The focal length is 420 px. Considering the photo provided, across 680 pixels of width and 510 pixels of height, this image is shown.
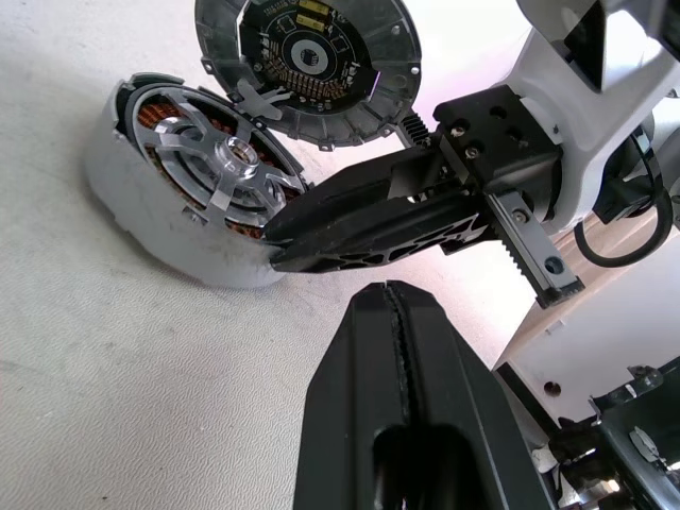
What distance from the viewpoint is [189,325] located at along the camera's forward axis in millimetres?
153

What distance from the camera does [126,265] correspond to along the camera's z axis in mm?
148

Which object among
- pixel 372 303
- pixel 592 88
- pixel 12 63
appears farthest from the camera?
pixel 12 63

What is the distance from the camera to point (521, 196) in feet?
0.470

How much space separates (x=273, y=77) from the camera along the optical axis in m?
0.178

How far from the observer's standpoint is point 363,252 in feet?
0.472

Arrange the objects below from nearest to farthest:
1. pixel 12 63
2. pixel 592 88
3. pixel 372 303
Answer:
pixel 372 303, pixel 592 88, pixel 12 63

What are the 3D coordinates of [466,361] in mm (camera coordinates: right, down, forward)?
(20, 17, 68)

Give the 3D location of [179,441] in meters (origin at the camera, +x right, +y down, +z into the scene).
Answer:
(-0.050, 0.057, 0.129)

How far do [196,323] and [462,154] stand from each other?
0.370 ft

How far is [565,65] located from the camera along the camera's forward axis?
0.130 metres

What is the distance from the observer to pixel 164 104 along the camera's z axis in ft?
0.557

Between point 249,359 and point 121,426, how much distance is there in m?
0.054

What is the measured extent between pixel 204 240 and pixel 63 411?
68 mm

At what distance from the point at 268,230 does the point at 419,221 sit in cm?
5.5

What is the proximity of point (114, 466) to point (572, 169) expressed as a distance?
16.7 centimetres

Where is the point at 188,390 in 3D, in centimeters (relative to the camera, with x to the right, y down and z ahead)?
(-5.1, 4.5, 14.0)

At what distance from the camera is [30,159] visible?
144mm

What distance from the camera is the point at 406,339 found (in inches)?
2.78

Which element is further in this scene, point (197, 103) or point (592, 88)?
point (197, 103)

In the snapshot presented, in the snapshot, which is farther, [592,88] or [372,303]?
[592,88]

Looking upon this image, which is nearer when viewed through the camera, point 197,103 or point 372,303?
point 372,303

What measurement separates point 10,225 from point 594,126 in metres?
0.183
